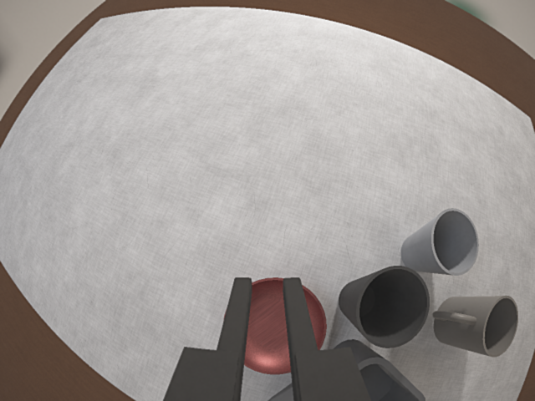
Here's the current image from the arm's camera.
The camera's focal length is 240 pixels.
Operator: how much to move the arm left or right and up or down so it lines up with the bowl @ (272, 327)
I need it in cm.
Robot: 0.7 cm right / 14.1 cm down
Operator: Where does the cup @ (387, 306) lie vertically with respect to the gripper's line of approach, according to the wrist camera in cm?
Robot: 9.9 cm down
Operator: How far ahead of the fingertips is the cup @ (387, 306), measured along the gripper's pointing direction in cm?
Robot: ~9.8 cm
